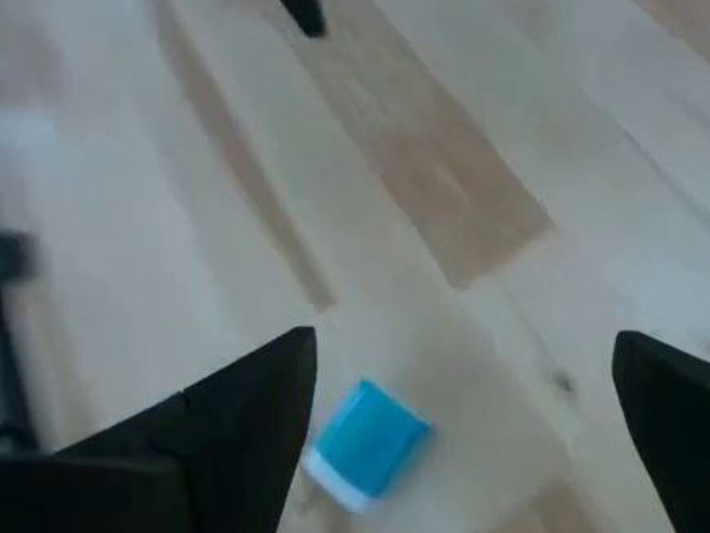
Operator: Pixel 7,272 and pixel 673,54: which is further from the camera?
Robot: Pixel 7,272.
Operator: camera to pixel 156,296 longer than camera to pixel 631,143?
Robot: Yes.
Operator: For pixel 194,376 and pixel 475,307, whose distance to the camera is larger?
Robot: Pixel 194,376.
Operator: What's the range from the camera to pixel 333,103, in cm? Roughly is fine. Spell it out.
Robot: Twenty-five centimetres.
